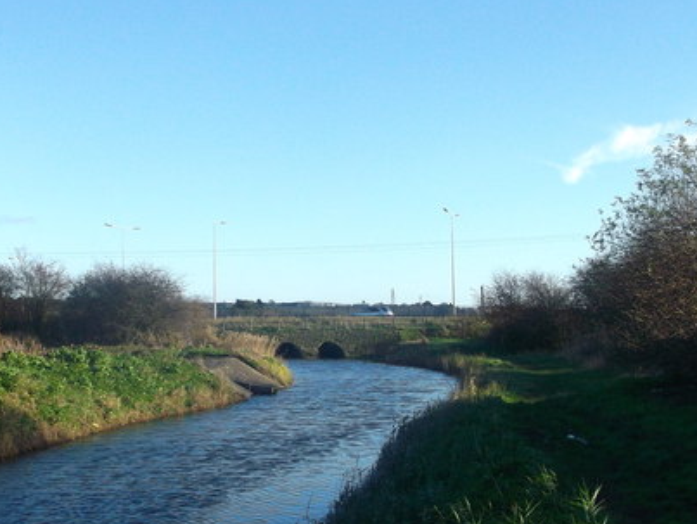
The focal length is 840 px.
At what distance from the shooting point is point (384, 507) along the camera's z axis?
36.6ft

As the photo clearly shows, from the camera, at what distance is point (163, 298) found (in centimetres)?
4514

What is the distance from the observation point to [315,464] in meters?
18.9

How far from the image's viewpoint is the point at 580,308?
1729 inches

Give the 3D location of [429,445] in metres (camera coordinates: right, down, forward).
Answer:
(1.44, 3.26, 15.00)

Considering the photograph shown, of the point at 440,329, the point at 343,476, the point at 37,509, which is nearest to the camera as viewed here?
the point at 37,509

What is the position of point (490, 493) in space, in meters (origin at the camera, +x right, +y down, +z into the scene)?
(1.65, 2.70, 9.84)

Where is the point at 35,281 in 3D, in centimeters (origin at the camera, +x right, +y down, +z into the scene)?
(-1706, 105, 4550)

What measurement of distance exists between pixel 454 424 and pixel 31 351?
2276 cm

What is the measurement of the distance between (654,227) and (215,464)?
44.6 feet

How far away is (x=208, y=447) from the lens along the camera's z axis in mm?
21421

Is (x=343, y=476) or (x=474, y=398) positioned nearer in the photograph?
(x=343, y=476)

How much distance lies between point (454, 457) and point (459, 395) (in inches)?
426

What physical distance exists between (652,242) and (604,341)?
1281cm

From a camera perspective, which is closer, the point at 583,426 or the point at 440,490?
the point at 440,490

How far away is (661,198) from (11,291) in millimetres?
33562

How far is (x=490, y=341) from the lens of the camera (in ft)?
174

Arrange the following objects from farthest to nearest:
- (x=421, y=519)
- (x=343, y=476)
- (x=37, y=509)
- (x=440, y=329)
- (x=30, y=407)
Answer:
(x=440, y=329) > (x=30, y=407) > (x=343, y=476) > (x=37, y=509) > (x=421, y=519)

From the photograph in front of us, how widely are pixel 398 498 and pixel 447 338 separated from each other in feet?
167

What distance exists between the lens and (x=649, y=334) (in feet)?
70.6

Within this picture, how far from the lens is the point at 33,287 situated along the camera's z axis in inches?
1787

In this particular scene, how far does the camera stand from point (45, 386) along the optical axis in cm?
2332
